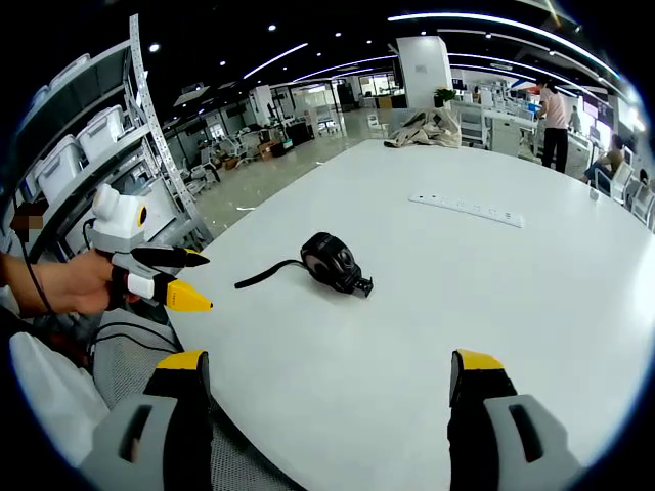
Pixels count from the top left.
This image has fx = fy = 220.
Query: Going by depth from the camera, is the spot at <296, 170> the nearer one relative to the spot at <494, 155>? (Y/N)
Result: N
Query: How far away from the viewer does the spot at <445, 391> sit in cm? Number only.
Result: 19.2
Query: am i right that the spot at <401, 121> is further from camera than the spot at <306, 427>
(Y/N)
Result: Y
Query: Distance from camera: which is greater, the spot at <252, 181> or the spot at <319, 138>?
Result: spot at <319, 138>
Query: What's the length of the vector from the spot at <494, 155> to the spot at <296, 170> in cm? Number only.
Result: 300.8
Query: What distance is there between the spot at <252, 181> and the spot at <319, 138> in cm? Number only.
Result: 233.7
